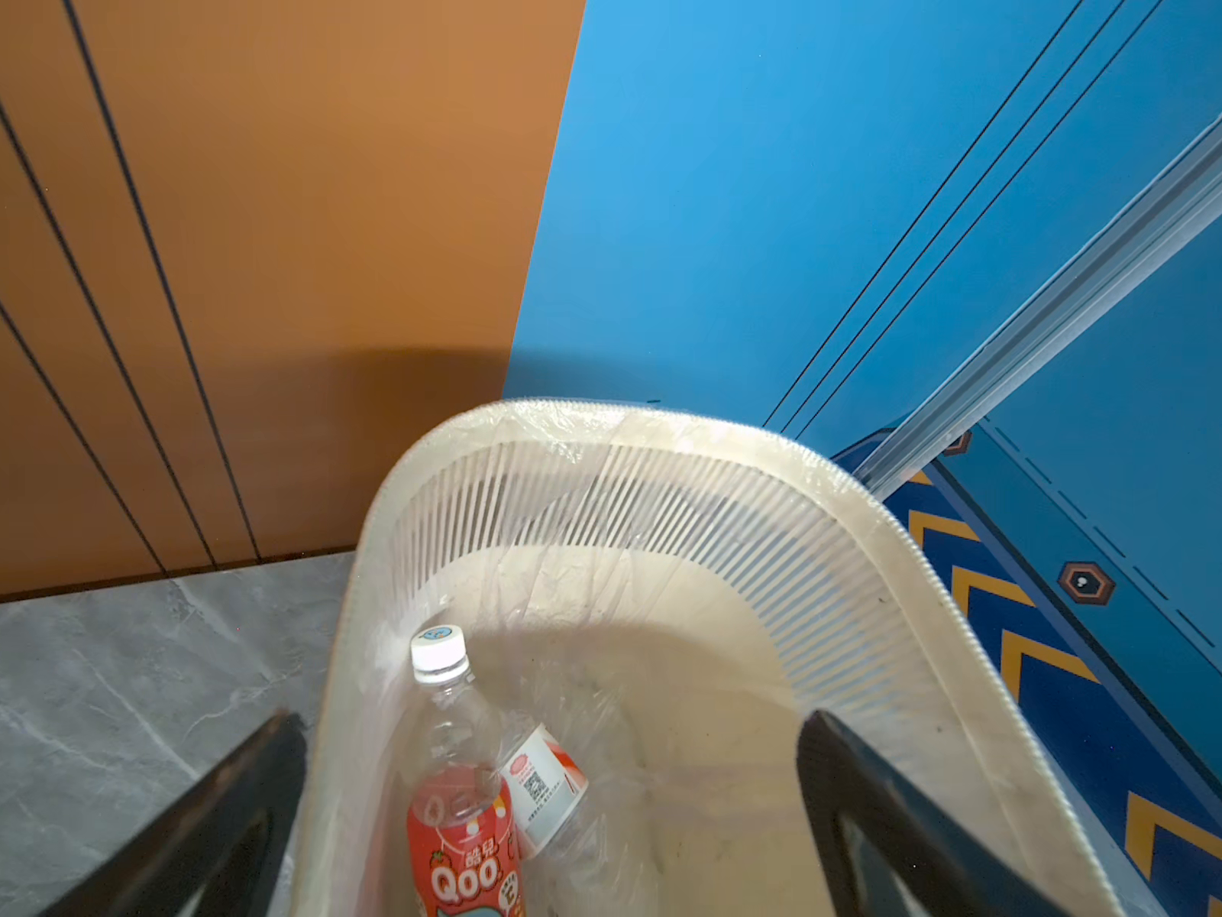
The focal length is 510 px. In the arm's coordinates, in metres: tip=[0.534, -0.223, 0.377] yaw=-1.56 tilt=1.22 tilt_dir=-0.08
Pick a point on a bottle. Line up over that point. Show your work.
Bottle: pixel (461, 823)
Where the gripper would land: (432, 887)
Gap right in the image ≈ 0.011 m
Gap up in the image ≈ 0.024 m
Image right, in the arm's axes = (cos(yaw), sin(yaw)) = (cos(-1.56), sin(-1.56)) = (0.011, -1.000)
Image up, in the arm's axes = (-sin(yaw), cos(yaw)) = (1.000, 0.011)
Move = gap right × image right + gap up × image up = 0.011 × (0.011, -1.000) + 0.024 × (1.000, 0.011) = (0.024, -0.011) m
New position = tip + move = (0.534, -0.223) + (0.024, -0.011) = (0.558, -0.234) m
Distance to move = √(0.024² + (-0.011)²) = 0.026 m
Lined up to begin with (within 0.02 m)? 0.026 ≥ 0.02, so no
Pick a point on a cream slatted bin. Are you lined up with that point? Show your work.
Cream slatted bin: pixel (660, 552)
Where the gripper would land: (432, 887)
Gap right in the image ≈ 0.110 m
Gap up in the image ≈ 0.147 m
Image right, in the arm's axes = (cos(yaw), sin(yaw)) = (cos(-1.56), sin(-1.56)) = (0.011, -1.000)
Image up, in the arm's axes = (-sin(yaw), cos(yaw)) = (1.000, 0.011)
Move = gap right × image right + gap up × image up = 0.110 × (0.011, -1.000) + 0.147 × (1.000, 0.011) = (0.148, -0.108) m
New position = tip + move = (0.534, -0.223) + (0.148, -0.108) = (0.682, -0.331) m
Distance to move = √(0.148² + (-0.108)²) = 0.183 m
Lined up (within 0.02 m)? 0.183 ≥ 0.02, so no
